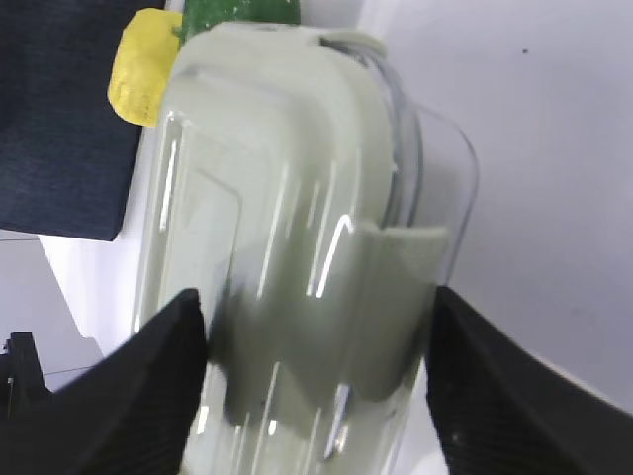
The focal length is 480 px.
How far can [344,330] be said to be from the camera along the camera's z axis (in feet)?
0.294

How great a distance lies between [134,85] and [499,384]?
226 mm

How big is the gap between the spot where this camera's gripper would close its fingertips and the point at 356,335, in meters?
0.032

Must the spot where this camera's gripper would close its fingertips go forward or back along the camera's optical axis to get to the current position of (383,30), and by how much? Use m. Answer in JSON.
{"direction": "forward", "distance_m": 0.036}

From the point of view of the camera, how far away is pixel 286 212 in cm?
9.0

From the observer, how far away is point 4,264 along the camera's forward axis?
123.2cm

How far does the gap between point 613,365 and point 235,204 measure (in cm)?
8.8

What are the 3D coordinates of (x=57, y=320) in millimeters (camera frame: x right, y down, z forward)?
(-715, 276, 1342)

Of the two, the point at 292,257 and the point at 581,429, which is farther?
the point at 292,257

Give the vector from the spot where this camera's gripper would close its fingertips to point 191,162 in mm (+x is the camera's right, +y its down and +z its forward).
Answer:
(-32, -40, 5)

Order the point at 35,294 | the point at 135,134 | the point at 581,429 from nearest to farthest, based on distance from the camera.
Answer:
the point at 581,429 < the point at 135,134 < the point at 35,294

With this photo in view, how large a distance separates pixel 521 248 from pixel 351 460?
0.064 metres

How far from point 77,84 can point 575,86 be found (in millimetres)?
280

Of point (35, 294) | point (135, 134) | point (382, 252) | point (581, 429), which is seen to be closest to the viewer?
point (581, 429)

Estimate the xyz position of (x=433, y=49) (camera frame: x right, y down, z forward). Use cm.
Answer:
(3.3, -4.9, 14.1)

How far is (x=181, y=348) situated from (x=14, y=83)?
258 millimetres

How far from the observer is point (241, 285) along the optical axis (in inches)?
4.04

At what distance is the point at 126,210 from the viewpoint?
1.211ft

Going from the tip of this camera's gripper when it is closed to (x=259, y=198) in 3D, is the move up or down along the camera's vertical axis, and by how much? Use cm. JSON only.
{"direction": "up", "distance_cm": 3.0}

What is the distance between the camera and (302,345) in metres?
0.093

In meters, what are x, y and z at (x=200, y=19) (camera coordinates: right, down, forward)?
(-0.048, -0.081, 0.197)

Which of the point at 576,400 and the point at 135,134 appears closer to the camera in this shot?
the point at 576,400

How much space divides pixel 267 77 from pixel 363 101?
0.090ft

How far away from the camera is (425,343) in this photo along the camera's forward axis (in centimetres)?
11.1

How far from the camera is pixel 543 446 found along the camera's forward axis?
2.45 inches

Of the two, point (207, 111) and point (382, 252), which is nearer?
point (382, 252)

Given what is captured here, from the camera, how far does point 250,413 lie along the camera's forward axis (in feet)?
0.341
